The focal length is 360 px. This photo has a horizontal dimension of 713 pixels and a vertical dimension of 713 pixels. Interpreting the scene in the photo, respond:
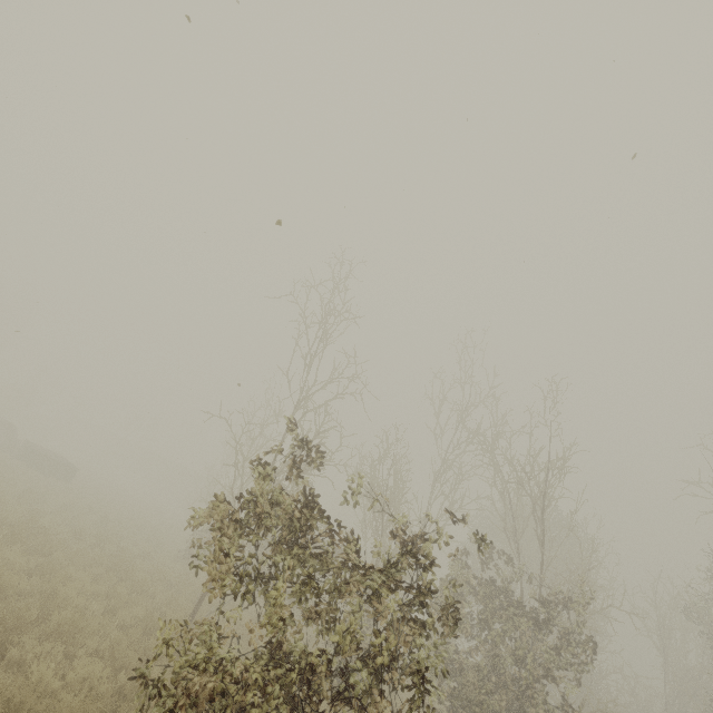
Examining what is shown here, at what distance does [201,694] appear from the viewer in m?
3.57

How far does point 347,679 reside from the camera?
4.46 meters

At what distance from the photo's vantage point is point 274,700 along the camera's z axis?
13.2ft

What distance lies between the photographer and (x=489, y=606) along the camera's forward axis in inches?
433

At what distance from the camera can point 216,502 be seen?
4707mm

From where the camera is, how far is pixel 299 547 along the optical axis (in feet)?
16.6

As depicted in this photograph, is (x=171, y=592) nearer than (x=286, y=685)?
No

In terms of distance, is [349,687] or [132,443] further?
[132,443]

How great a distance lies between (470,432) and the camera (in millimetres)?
16625

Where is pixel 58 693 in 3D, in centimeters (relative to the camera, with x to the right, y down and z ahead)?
(-456, 516, 546)

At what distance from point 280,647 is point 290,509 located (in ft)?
6.30

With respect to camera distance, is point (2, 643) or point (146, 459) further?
point (146, 459)

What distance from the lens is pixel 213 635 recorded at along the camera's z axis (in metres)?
4.11

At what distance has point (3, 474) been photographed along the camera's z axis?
17922 mm

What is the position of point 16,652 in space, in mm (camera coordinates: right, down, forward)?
(-5780, 5023, 6055)

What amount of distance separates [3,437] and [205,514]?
34.9 m

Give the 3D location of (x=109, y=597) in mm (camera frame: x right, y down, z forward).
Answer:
(-6792, 6639, 9812)

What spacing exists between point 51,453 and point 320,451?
32.4 m

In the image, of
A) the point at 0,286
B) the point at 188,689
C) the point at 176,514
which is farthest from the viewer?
the point at 0,286

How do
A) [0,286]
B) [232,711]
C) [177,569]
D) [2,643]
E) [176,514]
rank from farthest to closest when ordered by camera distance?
[0,286], [176,514], [177,569], [2,643], [232,711]
